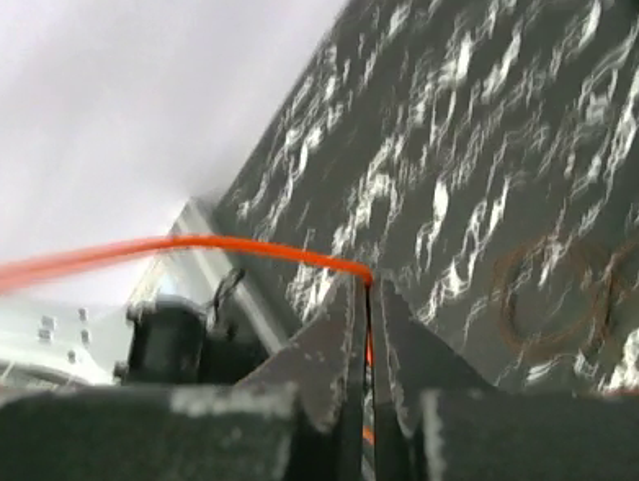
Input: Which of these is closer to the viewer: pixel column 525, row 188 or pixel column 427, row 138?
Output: Pixel column 525, row 188, I think.
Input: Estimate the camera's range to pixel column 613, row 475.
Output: 3.1 cm, roughly.
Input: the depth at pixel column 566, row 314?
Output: About 43.6 cm.
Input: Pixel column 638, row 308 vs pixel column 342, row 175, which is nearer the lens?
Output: Pixel column 638, row 308.
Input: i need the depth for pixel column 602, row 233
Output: The camera is 43.3 cm from pixel column 602, row 233.
